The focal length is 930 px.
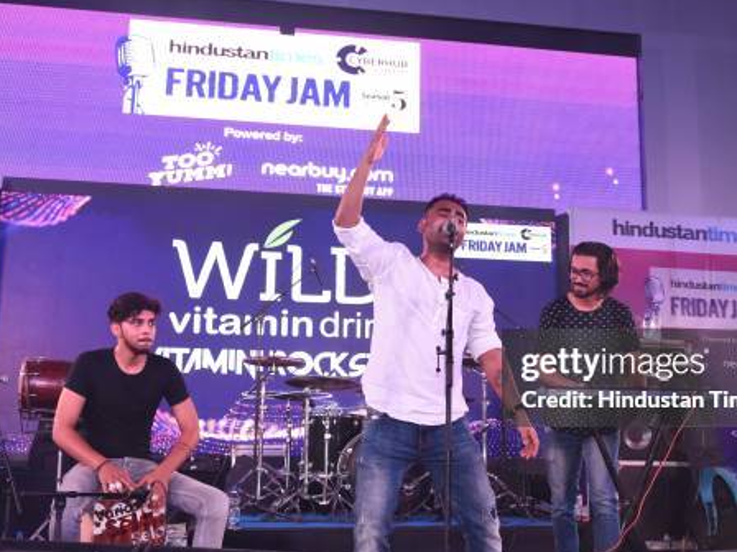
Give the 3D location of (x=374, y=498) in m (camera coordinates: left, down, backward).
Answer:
(-0.02, 0.83, -3.48)

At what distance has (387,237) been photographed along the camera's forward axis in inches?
319

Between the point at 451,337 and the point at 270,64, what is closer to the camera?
the point at 451,337

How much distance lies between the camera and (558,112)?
28.2 ft

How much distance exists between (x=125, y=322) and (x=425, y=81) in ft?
16.0

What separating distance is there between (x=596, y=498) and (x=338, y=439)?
123 inches

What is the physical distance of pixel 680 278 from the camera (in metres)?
7.69

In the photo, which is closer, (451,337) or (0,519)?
(451,337)

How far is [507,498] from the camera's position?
265 inches

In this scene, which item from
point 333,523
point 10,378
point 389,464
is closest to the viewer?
point 389,464

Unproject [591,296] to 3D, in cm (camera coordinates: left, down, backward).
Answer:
(-109, 10, -450)

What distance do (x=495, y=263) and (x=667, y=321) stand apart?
155cm

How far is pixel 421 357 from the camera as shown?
3633 millimetres

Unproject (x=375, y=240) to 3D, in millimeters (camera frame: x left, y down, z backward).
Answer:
(-30, -141, -3706)

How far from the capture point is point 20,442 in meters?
7.46

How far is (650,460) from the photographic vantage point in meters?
4.00

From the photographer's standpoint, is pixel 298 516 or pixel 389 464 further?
pixel 298 516

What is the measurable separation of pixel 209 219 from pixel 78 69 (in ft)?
5.63

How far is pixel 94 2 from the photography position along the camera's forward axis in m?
8.23

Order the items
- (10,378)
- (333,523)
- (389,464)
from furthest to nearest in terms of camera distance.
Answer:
(10,378) → (333,523) → (389,464)

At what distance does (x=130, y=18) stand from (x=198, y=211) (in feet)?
6.06

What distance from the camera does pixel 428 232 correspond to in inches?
149

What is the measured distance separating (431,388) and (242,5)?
5.78m
